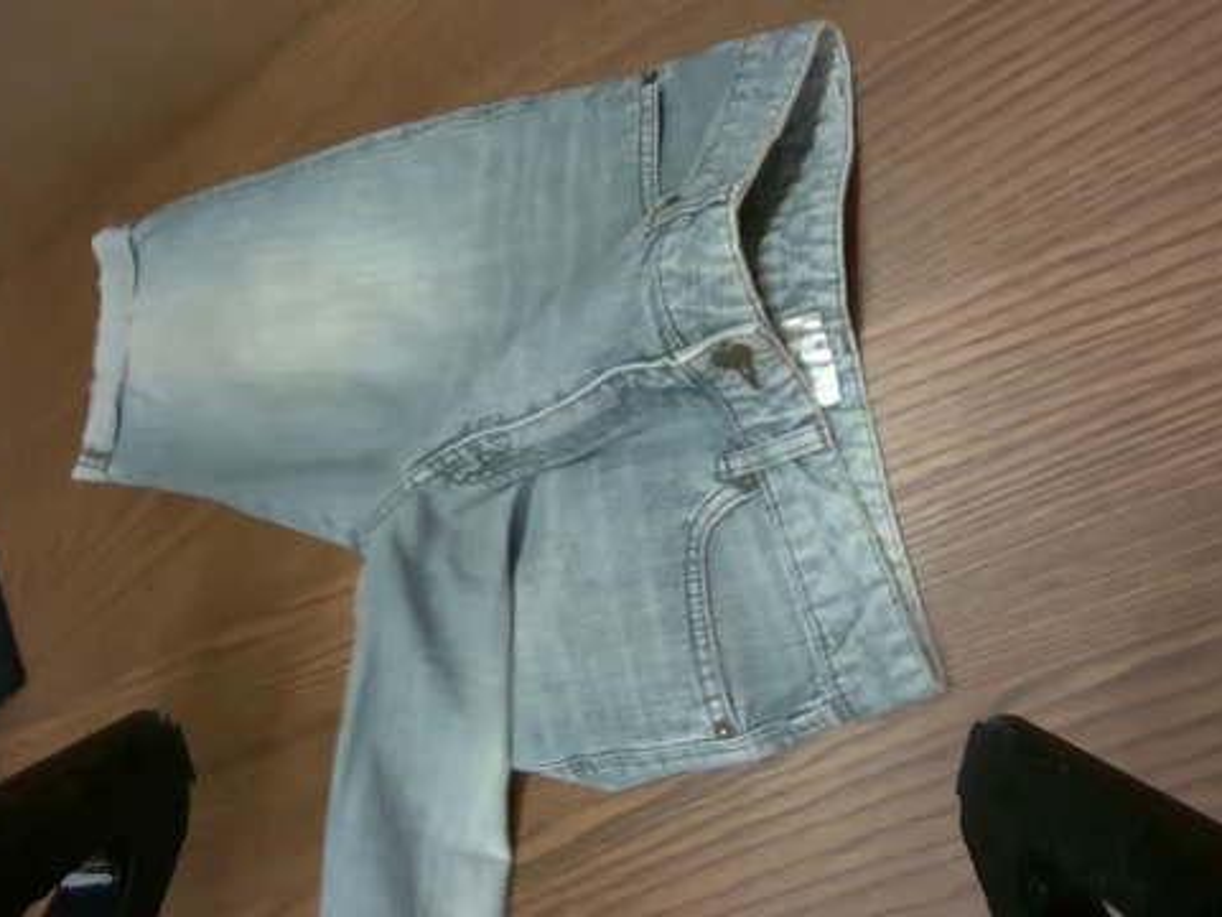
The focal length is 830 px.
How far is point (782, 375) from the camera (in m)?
0.381
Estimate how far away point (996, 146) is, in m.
0.369
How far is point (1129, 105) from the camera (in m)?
0.348
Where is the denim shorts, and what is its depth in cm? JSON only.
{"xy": [482, 352], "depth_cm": 47.2}
